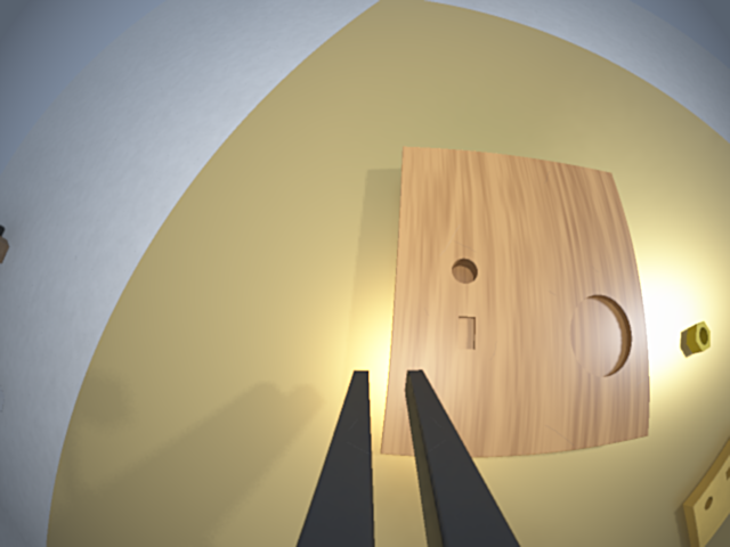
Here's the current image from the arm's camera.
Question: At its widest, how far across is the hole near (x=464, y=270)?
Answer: 1.3 centimetres.

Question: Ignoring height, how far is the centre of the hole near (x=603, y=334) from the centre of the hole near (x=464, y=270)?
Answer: 8.0 centimetres.

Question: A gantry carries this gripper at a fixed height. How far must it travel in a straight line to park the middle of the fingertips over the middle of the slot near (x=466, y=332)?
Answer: 4.0 centimetres.

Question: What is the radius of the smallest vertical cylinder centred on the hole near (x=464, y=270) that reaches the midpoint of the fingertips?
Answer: 6.1 centimetres.

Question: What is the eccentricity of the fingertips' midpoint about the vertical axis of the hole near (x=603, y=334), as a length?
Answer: 10.9 centimetres.

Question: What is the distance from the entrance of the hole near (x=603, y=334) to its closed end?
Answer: 0.5 centimetres.

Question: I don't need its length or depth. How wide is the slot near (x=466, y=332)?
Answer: 0.8 centimetres.

